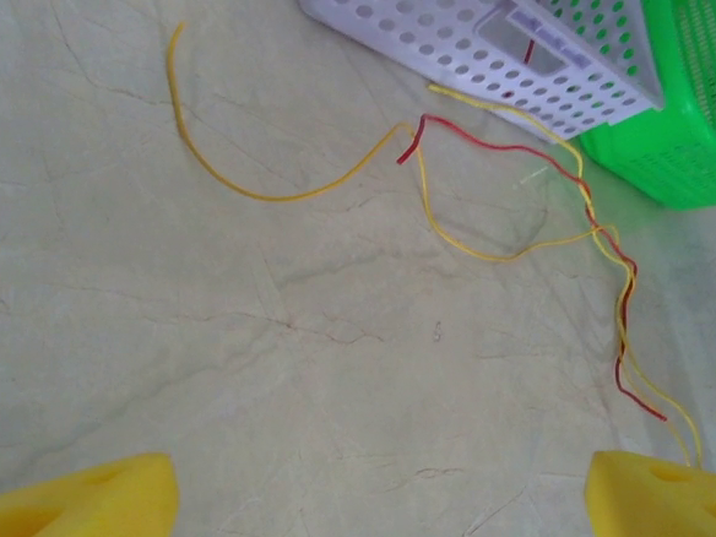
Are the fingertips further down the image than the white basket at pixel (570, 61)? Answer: yes
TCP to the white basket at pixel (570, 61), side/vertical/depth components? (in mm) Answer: 111mm right, 73mm up, 238mm forward
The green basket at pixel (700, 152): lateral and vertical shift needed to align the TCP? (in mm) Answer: 244mm right, 12mm up
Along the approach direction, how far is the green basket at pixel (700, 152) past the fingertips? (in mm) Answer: approx. 301mm
